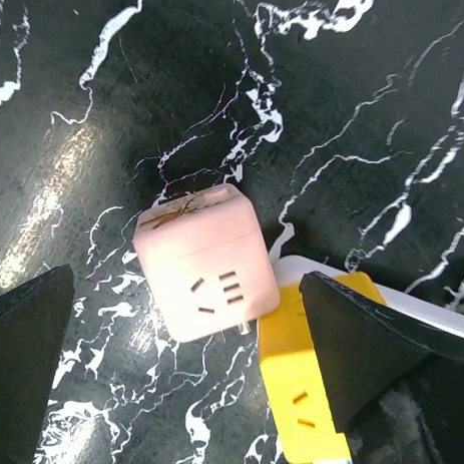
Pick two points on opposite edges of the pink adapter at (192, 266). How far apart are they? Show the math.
Physical size ≈ 5.5 cm
Edges: (147, 282), (263, 243)
Size in the image = √((263 - 147)² + (282 - 243)²) = 122 px
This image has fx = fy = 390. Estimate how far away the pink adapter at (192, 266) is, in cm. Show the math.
Distance = focal length × physical size / size in the image = 390 × 5.5 / 122 = 17.6 cm
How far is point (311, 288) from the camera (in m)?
0.140
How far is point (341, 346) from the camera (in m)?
0.112
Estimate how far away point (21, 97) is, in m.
0.204
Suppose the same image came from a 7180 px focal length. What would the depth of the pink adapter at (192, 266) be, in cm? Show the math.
Distance = focal length × physical size / size in the image = 7180 × 5.5 / 122 = 323.7 cm
